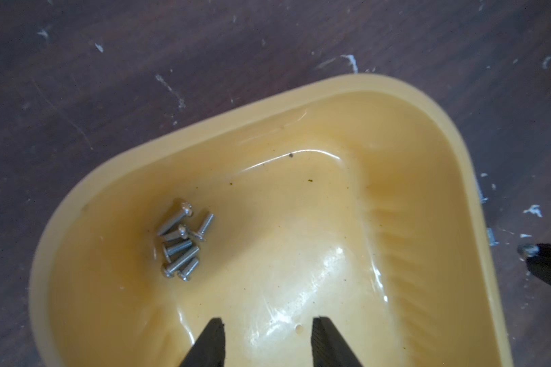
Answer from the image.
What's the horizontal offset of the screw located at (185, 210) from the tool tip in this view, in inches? 1.8 in left or so.
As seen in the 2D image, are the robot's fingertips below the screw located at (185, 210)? Yep.
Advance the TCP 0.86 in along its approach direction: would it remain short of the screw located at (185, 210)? Yep.
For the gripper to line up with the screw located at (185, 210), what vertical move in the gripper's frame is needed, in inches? Estimate: 0.9 in up.
